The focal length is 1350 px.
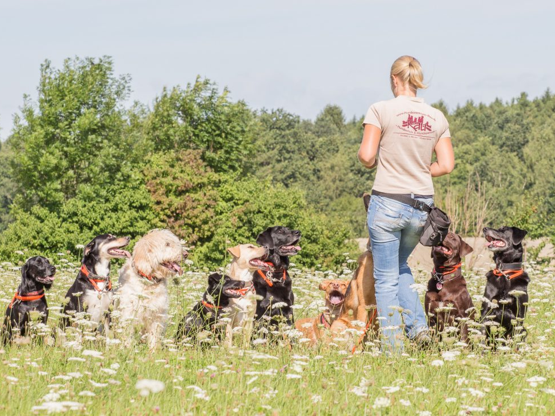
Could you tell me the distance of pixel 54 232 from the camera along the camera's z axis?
174 feet

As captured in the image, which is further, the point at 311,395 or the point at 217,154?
the point at 217,154

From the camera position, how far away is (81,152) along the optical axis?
60283 mm

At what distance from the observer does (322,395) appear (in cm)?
841

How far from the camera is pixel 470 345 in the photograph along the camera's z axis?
1166cm

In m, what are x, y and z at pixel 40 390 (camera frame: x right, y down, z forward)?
(-1.45, 1.11, 8.24)

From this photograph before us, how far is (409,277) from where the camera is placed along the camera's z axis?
12.8 meters

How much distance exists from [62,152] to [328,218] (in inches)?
473

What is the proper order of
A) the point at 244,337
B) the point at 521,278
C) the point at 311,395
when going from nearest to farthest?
the point at 311,395 < the point at 244,337 < the point at 521,278

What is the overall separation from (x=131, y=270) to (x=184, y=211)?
45114 millimetres

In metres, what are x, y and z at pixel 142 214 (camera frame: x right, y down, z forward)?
(-5.81, 0.27, 58.19)

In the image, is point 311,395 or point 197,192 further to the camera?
point 197,192

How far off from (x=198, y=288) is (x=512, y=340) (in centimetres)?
669

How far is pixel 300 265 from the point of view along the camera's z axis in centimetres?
4469

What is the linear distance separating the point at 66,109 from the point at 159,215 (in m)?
6.18

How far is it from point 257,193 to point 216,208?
205cm

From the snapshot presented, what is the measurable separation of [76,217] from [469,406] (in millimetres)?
47740

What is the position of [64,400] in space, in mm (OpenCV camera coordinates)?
(-1184, 1070, 7520)

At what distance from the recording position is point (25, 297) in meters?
13.3

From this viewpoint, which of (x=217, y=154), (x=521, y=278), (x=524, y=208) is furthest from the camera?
(x=217, y=154)

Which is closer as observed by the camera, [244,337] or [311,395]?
[311,395]

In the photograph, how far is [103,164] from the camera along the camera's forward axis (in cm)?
6010

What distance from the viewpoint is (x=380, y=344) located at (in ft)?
37.0
